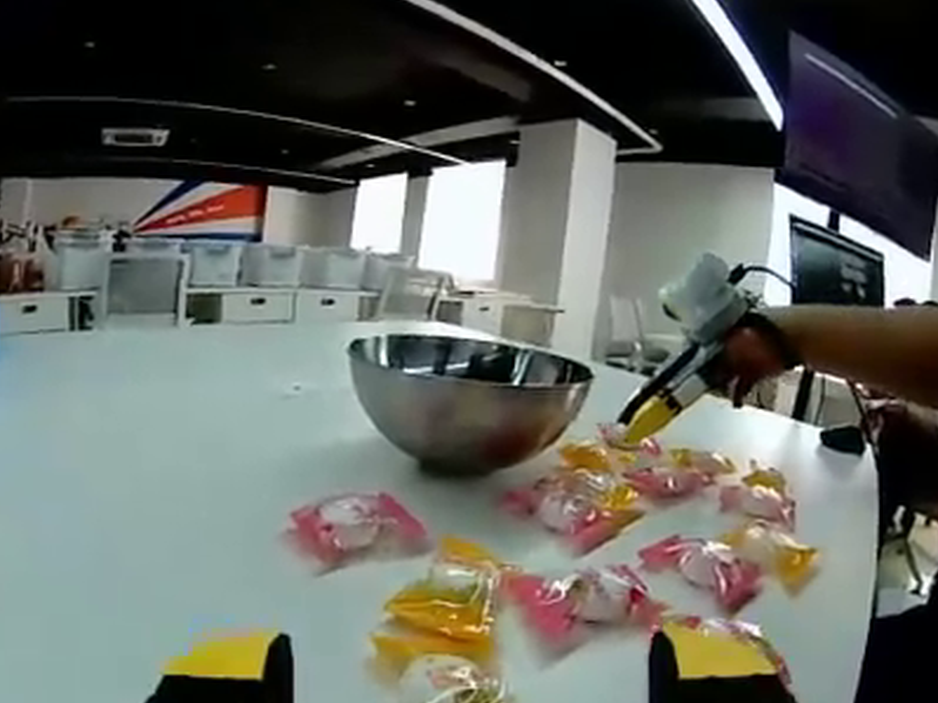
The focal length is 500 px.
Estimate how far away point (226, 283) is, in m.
2.173
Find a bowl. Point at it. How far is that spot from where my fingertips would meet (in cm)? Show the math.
Where the fingertips would meet: pixel (463, 592), depth ≈ 12.4 cm
Bowl: pixel (473, 405), depth ≈ 31.4 cm
Ahead = object depth - fingertip depth = 31.4 - 12.4 = 19.0 cm
Right of the fingertips ≈ 0.3 cm
Down from the fingertips ≈ -4.8 cm
Total distance = √(ahead² + right² + down²) = √(19.0² + 0.3² + (-4.8)²) = 19.6 cm
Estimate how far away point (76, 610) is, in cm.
15.9
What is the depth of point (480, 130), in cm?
478.6
